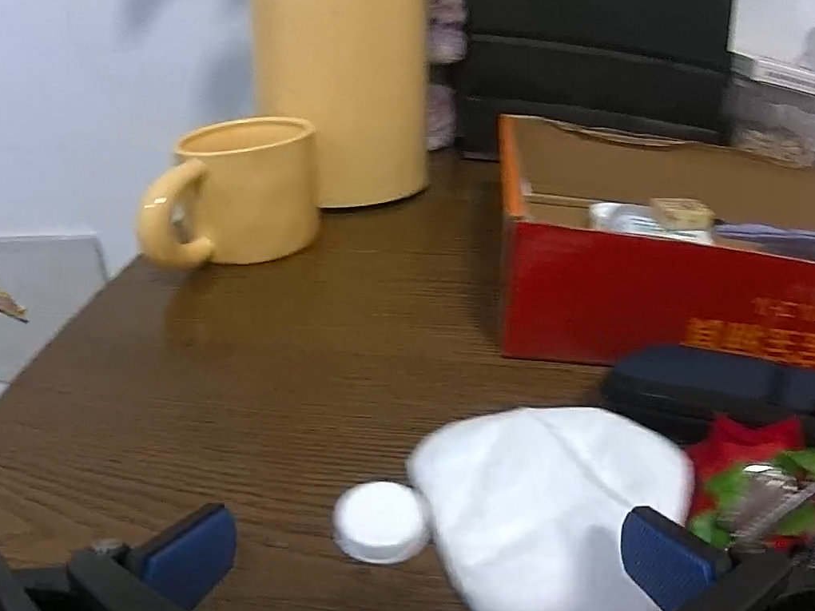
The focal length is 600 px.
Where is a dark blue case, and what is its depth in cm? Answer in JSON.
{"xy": [772, 409], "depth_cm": 18.3}
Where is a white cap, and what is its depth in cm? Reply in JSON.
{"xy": [380, 520], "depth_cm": 19.5}
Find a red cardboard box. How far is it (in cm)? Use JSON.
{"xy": [733, 312], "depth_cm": 25.6}
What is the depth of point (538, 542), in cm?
17.9
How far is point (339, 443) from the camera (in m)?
0.240
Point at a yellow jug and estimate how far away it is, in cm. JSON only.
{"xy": [342, 58], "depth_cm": 38.0}
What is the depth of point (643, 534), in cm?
12.6
